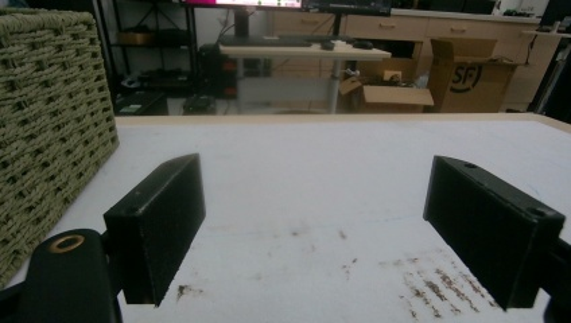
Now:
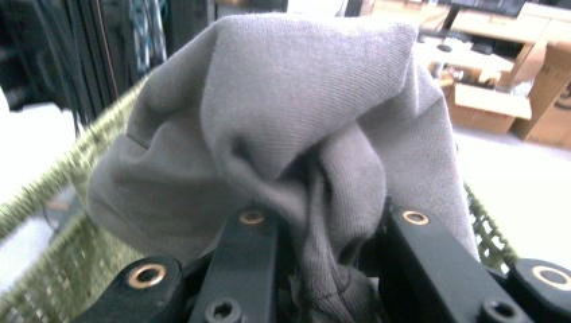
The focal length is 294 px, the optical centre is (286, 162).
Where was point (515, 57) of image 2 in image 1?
[410, 56]
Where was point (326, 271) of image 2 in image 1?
out of view
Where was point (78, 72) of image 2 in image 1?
out of view
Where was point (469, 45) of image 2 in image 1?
[354, 42]
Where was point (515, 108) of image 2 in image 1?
[420, 98]
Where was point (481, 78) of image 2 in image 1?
[385, 78]
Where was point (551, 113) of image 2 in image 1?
[449, 97]
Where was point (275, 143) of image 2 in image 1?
out of view
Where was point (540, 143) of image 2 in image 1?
hidden
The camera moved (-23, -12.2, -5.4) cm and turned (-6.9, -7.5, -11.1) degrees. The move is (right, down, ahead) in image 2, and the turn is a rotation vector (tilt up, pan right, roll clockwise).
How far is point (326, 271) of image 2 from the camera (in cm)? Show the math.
In image 1: out of view, so can't triangulate
Depth by eye ≈ 7.2 cm
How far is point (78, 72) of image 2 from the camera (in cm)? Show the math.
In image 1: out of view, so can't triangulate
Depth by eye ≈ 80.0 cm
